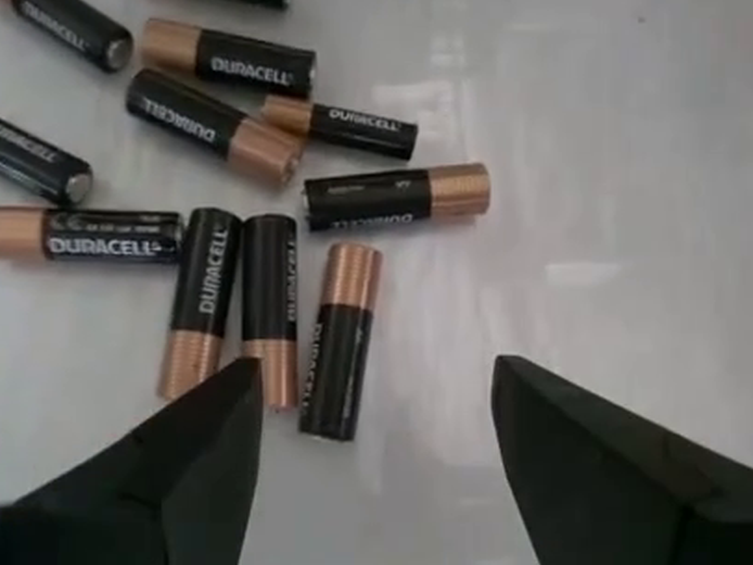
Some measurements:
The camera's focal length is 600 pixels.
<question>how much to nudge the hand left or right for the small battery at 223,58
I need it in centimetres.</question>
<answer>left 3.8cm</answer>
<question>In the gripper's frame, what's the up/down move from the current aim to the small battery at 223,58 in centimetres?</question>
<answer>up 5.7cm</answer>
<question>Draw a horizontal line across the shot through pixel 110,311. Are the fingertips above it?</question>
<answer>no</answer>
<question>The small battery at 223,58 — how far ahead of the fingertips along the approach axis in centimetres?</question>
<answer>8.0cm</answer>
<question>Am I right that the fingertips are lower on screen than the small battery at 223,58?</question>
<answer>yes</answer>
